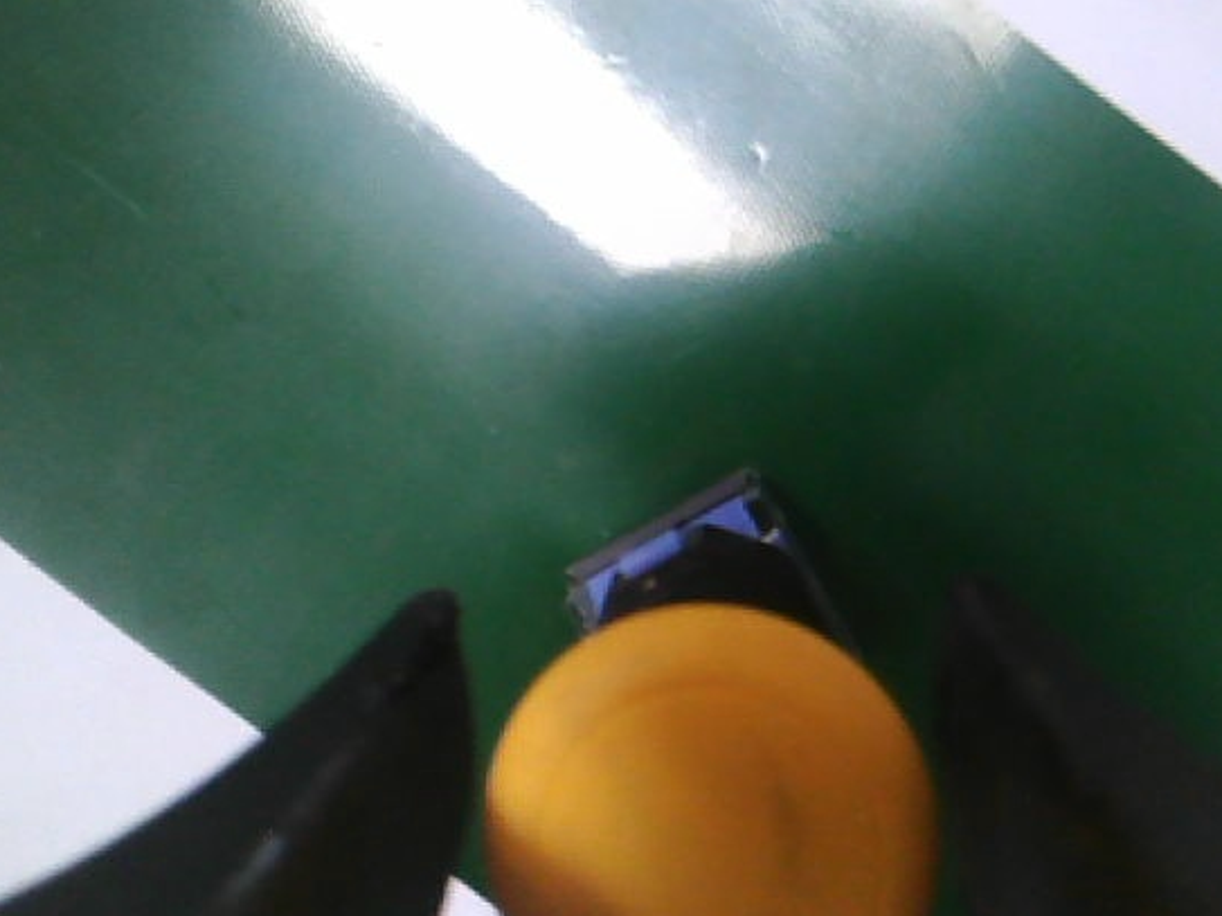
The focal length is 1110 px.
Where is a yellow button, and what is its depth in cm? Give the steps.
Pixel: (710, 775)
Edges: (493, 769), (926, 769)
Span in the image = 926 - 493 = 433 px
Real span ≈ 3.7 cm
Depth = focal length * real span / span in the image = 1110 * 3.7 / 433 = 9.5 cm
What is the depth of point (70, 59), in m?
0.164
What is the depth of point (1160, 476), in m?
0.163
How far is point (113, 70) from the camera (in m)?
0.164
